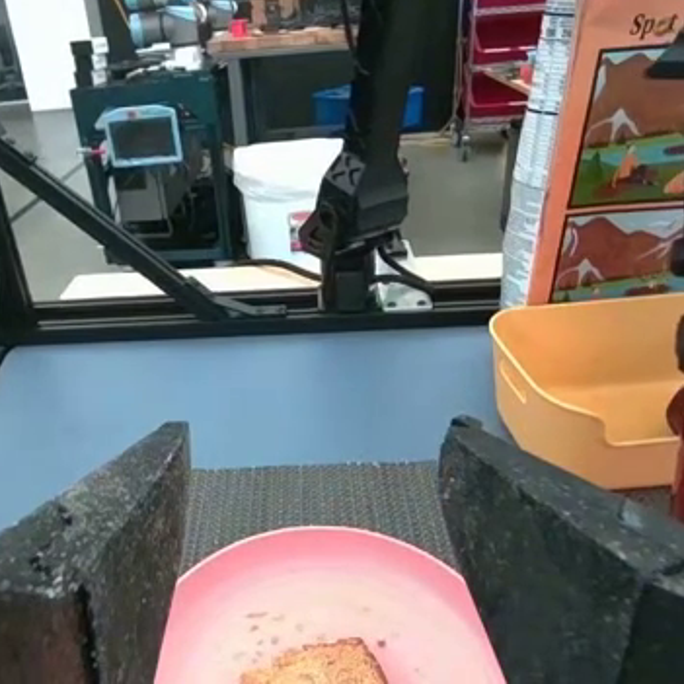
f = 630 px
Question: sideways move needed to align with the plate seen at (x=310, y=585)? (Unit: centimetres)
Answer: right: 2.4 cm

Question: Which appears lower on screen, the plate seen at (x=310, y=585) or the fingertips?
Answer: the plate seen at (x=310, y=585)

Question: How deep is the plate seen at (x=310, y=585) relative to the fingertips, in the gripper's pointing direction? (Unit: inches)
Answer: 7.7 in

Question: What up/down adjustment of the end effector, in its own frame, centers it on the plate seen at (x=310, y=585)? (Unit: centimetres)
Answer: down: 20.8 cm

